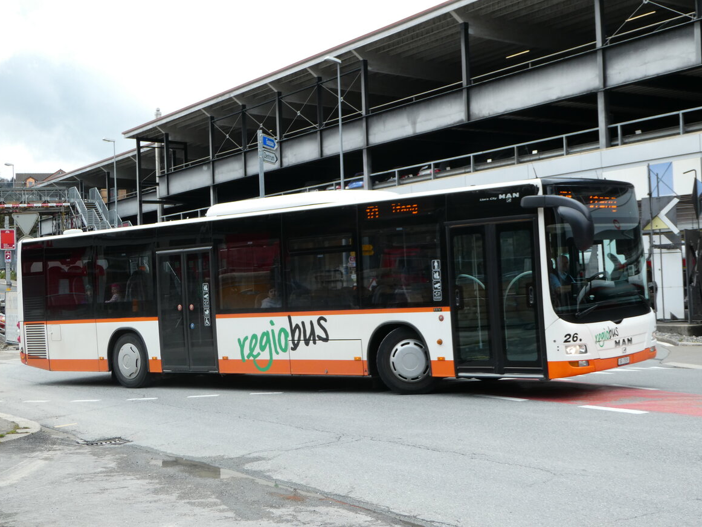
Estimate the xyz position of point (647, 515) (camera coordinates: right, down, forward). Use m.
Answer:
(1.91, 1.62, 5.20)

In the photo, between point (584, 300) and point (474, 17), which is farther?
point (474, 17)

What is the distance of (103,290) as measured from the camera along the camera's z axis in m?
15.1

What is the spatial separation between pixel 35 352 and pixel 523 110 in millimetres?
19660

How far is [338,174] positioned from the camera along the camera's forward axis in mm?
47401

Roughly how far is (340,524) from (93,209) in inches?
2114

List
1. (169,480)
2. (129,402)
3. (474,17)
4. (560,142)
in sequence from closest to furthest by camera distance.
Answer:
(169,480) < (129,402) < (474,17) < (560,142)

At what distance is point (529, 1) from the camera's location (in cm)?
2953

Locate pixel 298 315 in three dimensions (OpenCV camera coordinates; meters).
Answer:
(-0.81, 0.80, 12.54)

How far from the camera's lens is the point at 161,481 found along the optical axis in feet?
22.3

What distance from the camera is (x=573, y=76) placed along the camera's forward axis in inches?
1082

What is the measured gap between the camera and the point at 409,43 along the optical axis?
34760 millimetres

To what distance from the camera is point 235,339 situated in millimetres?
13258

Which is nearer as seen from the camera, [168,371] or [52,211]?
[168,371]

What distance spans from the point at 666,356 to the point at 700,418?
7989mm

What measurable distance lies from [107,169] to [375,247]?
55239mm

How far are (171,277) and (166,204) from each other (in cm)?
4098

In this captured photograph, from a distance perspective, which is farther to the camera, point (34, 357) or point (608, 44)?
point (608, 44)

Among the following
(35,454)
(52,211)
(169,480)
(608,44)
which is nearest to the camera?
(169,480)

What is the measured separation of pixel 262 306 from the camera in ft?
42.5

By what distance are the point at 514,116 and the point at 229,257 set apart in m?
20.4

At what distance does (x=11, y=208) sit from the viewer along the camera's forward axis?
5497cm

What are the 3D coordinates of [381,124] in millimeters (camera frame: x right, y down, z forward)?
(1326, -6053, 35143)
